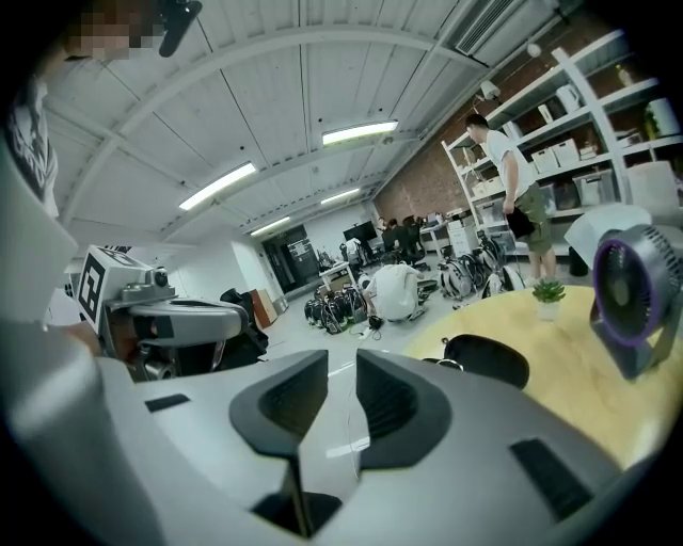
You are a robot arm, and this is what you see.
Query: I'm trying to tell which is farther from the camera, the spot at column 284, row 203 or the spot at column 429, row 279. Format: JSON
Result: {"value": "spot at column 284, row 203"}
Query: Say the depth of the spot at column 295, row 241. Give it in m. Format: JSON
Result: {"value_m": 4.76}
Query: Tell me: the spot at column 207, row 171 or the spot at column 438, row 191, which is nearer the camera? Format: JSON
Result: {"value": "spot at column 207, row 171"}
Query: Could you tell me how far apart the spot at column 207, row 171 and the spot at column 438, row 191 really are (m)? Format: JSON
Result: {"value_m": 4.26}
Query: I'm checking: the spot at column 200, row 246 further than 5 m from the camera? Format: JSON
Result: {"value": false}
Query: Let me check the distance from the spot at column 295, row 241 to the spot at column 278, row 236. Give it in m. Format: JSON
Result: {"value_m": 0.57}
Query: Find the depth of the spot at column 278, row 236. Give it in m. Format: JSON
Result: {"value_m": 4.72}
